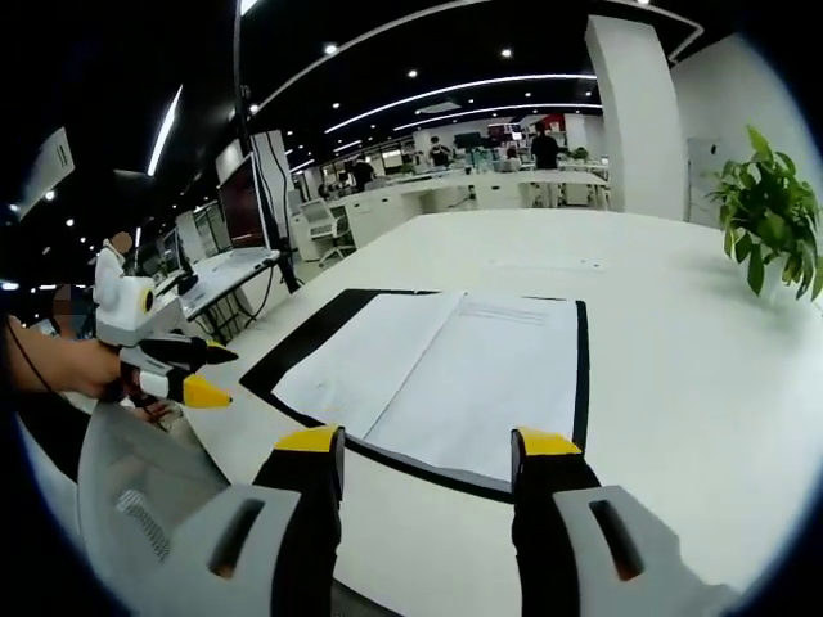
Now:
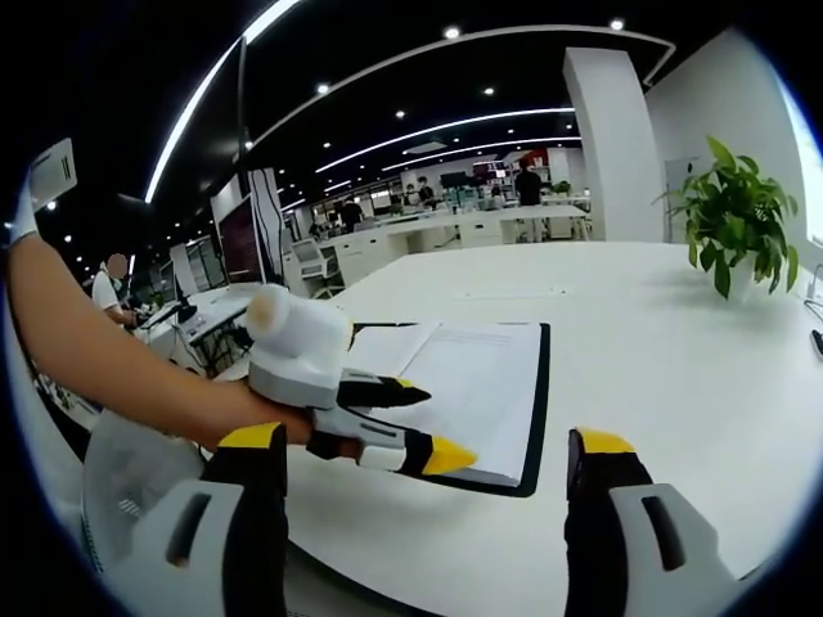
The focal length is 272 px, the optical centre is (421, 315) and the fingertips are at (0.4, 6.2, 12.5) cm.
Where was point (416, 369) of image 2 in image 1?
[443, 345]
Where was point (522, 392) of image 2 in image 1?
[563, 377]
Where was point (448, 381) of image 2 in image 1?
[480, 363]
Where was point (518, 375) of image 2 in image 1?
[557, 358]
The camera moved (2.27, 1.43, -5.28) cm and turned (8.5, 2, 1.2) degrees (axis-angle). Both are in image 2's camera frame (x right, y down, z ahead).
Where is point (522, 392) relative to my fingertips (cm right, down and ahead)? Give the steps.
Same point in image 1: (563, 377)
Lens distortion: too large to triangulate
Estimated depth: about 29.2 cm
Right of the camera: about 11.7 cm
Down from the camera: about 9.0 cm
Offset = (right, down, depth) - fingertips = (11.7, 9.0, 29.2) - (0.4, 6.2, 12.5) = (11.3, 2.8, 16.7) cm
Between the fingers? no
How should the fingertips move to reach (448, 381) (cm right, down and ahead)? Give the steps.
Same point in image 1: (480, 363)
Lens distortion: small
Corrected for the turn = (480, 363) rotated by (-8.5, -2, -1.2) degrees = (474, 404)
Disparity in x = 474 - 448 = 26 px
Pixels from centre = 474 - 421 = 53 px
Depth = (focal length * move right - pixels from centre * move ahead) / disparity = (272 * 2.27 - 53 * (-5.28)) / 26 = (617.44 - (-279.84)) / 26 = 897.28 / 26 = 34.5 cm
Right of the camera: about 3.4 cm
Down from the camera: about 8.6 cm
Offset = (right, down, depth) - fingertips = (3.4, 8.6, 34.5) - (0.4, 6.2, 12.5) = (3.0, 2.4, 22.0) cm
Between the fingers? no
